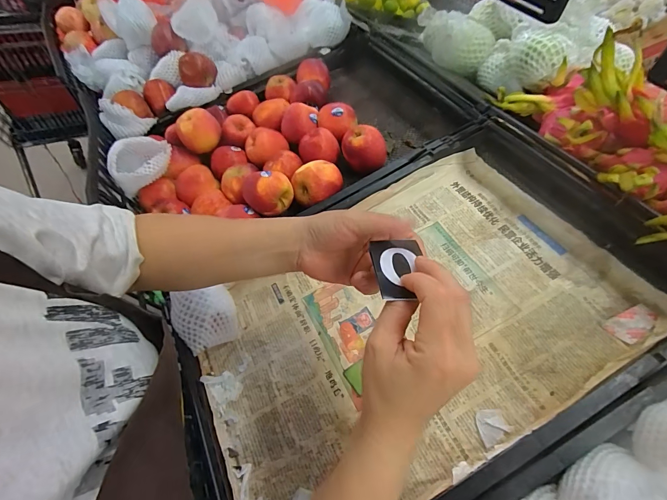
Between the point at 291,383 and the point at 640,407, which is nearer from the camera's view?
the point at 640,407

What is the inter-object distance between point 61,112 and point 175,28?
3.870ft

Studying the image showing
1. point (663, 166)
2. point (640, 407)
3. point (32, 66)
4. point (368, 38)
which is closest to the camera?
point (640, 407)

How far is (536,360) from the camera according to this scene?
375 mm

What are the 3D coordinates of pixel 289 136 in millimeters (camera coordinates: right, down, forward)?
(-80, -210, 636)

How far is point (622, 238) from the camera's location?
42.8 cm

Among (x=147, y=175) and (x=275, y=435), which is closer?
(x=275, y=435)

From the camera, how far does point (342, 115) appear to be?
0.61 meters

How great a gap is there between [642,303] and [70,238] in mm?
589

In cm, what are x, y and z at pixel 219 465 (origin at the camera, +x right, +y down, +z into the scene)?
(-12.9, 24.5, 37.9)

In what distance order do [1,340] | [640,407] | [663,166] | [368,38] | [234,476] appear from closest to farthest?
[1,340], [640,407], [234,476], [663,166], [368,38]

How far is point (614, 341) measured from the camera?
0.37m

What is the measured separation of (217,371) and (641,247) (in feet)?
1.92

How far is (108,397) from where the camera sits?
22.0 centimetres

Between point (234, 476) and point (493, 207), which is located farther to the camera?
point (493, 207)

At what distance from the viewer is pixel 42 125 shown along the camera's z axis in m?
1.58

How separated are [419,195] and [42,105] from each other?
1.76 meters

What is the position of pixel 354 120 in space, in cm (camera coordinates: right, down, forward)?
(3.9, -23.3, 61.1)

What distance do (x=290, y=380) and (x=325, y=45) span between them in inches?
28.00

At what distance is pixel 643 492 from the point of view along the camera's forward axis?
246 mm

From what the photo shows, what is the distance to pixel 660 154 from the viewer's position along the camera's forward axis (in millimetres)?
449

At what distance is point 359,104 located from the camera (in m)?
0.72

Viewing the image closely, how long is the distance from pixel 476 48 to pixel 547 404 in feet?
2.12
